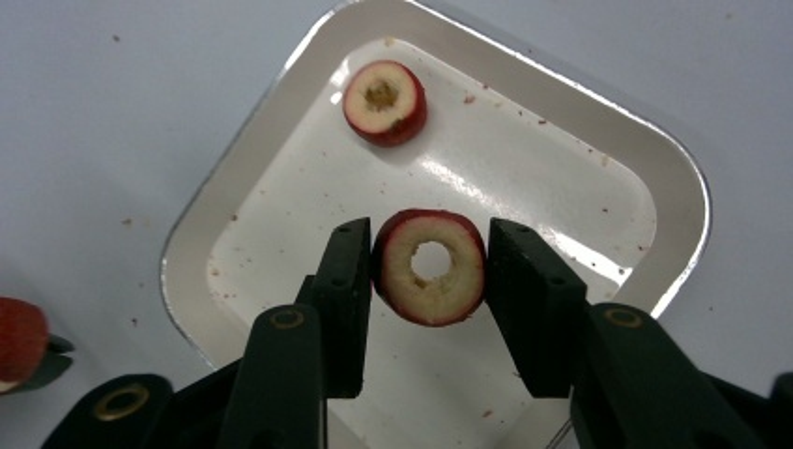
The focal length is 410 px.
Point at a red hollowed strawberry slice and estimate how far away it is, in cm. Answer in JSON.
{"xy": [436, 302], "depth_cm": 8.4}
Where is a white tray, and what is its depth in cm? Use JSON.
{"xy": [530, 154], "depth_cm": 14.2}
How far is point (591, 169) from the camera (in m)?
0.136
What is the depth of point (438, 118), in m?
0.153
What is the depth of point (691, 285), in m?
0.126
